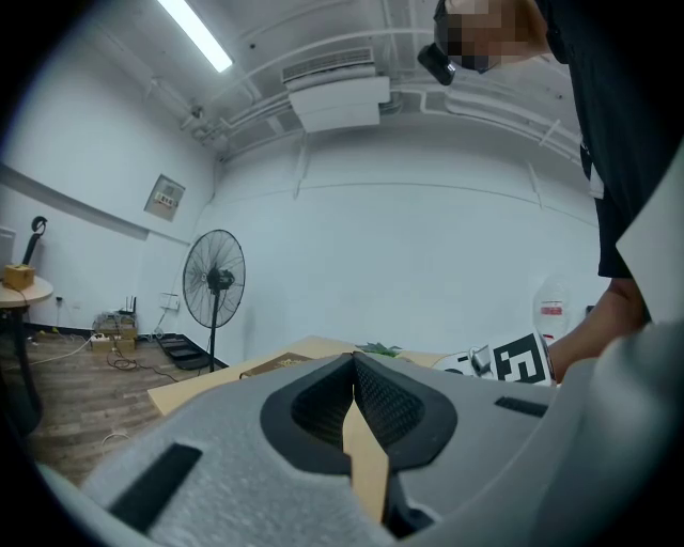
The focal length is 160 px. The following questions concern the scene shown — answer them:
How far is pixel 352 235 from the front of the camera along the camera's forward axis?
4.384 ft

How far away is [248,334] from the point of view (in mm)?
1424

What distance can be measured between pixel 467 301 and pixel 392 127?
2.00 m

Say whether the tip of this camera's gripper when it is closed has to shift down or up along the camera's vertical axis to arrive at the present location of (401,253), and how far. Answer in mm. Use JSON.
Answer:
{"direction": "up", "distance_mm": 208}

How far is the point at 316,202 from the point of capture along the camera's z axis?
4.873 ft

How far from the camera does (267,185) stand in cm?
170.9

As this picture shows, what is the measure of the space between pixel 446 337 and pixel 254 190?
8.296ft

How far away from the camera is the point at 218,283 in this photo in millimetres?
1103

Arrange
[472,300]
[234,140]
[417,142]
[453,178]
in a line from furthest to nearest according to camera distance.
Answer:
[234,140], [417,142], [453,178], [472,300]

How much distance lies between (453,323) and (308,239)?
4.528 feet

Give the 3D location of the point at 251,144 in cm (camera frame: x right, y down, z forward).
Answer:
(-140.9, -194.2, 183.7)

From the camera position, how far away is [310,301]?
1325 mm

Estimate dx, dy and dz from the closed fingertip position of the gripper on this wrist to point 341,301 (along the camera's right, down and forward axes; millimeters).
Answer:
(-39, 171, 1152)

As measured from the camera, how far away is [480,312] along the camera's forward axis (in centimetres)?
99.2

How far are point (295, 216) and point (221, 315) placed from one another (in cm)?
113.5

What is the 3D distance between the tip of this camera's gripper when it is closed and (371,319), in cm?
113.2

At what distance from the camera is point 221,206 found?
1.89 m

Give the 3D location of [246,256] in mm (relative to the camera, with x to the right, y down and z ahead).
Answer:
(-1077, -181, 1589)

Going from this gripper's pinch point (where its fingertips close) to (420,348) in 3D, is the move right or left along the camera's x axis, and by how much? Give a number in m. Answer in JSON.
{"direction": "right", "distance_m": 0.545}

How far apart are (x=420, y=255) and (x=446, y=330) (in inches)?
23.50

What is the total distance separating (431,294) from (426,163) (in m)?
1.24

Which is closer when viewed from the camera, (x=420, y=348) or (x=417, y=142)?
(x=420, y=348)

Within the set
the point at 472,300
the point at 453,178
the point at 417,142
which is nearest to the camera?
the point at 472,300

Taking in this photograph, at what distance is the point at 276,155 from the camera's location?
1798 millimetres

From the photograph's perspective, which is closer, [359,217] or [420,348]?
[420,348]

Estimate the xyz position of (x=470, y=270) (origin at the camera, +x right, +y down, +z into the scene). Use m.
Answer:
(0.964, -0.021, 1.060)
